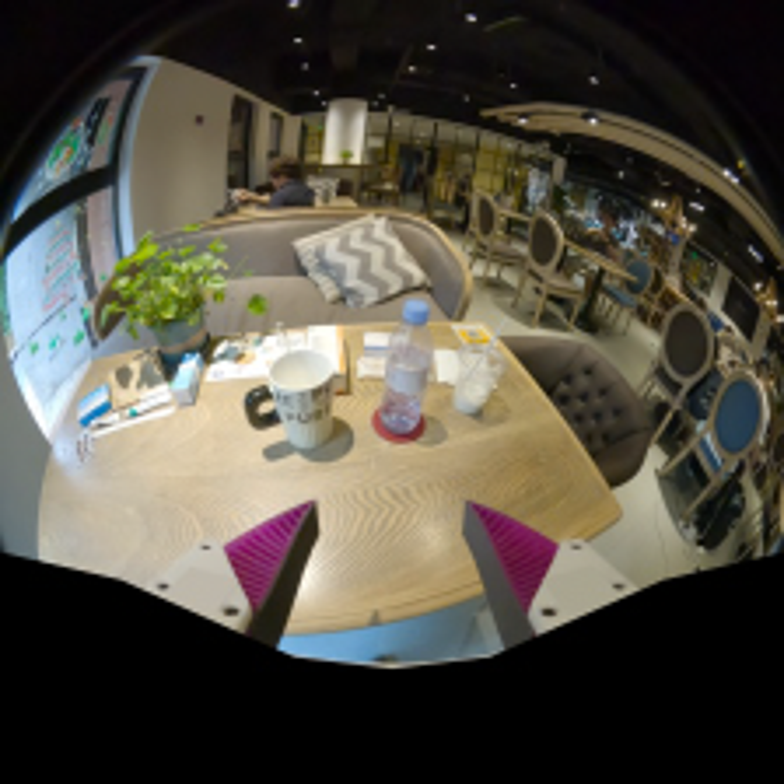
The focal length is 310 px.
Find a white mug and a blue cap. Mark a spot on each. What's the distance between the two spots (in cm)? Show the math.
White mug: at (302, 418), depth ≈ 39.7 cm
Blue cap: at (414, 313), depth ≈ 36.7 cm
Gap in the image plane ≈ 19.8 cm
Depth gap = 39.7 - 36.7 = 3.0 cm
Distance = sqrt(gap in the image plane^2 + depth gap^2) = sqrt(19.8^2 + 3.0^2) = 20.0 cm
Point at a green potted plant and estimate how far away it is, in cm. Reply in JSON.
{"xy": [166, 288], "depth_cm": 42.6}
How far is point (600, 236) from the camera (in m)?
2.343
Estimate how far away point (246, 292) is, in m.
1.257
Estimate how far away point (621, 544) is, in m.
1.068
